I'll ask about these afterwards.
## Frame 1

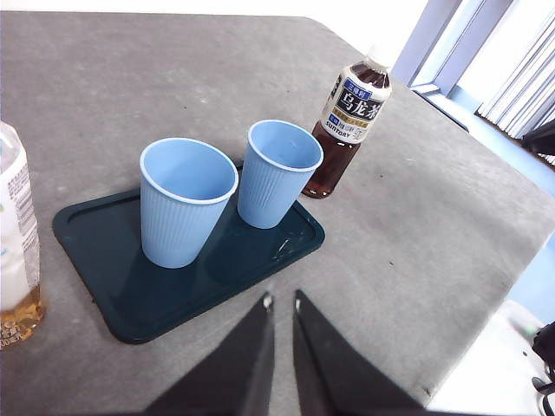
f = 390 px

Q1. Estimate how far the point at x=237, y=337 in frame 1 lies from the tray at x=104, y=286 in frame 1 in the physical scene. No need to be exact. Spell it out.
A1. Thirty-one centimetres

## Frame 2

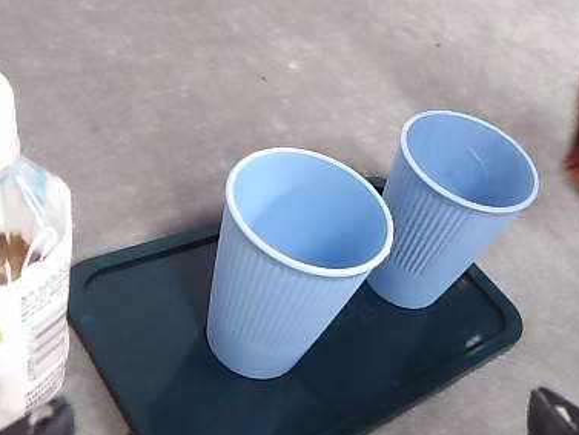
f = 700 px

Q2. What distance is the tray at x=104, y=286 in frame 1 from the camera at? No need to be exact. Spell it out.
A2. Thirty-five centimetres

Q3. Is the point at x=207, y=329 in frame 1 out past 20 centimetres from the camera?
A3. Yes

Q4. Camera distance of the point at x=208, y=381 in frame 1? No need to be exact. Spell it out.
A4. Eight centimetres

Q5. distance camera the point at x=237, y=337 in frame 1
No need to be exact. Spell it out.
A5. Nine centimetres

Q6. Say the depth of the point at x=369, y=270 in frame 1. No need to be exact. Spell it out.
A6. Forty-nine centimetres

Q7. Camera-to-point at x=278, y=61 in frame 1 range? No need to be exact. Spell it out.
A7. Eighty-three centimetres

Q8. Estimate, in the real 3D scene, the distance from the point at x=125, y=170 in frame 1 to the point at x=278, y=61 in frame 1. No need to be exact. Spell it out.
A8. Forty-eight centimetres

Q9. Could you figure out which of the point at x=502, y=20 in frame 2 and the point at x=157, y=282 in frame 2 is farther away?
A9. The point at x=502, y=20 in frame 2

